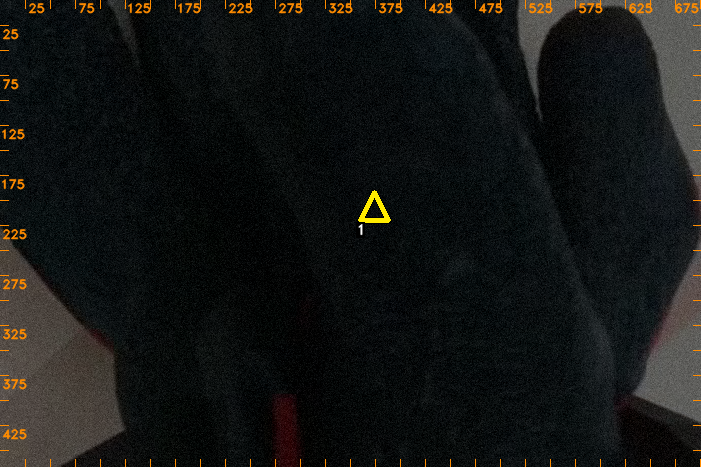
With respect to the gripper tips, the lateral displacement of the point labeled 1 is 0.7 centimeters to the left.
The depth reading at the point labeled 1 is 7.2 centimeters.
